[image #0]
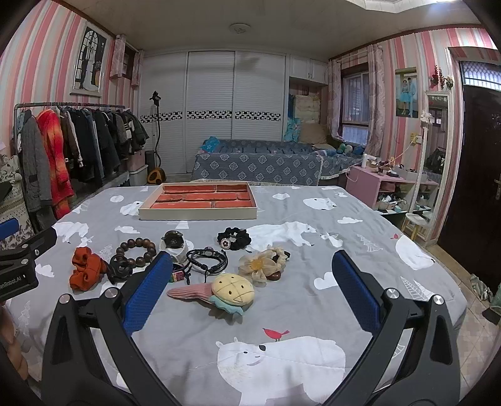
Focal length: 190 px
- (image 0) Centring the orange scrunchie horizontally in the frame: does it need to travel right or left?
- Right.
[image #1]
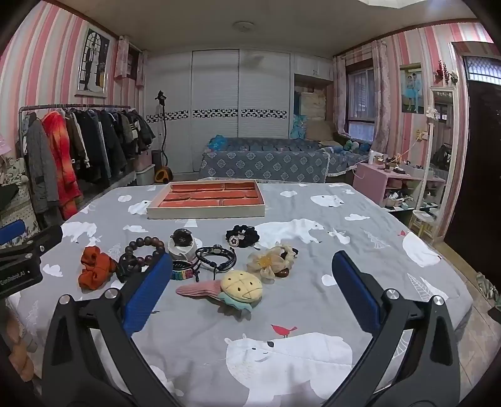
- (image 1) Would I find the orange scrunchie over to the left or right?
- Left.
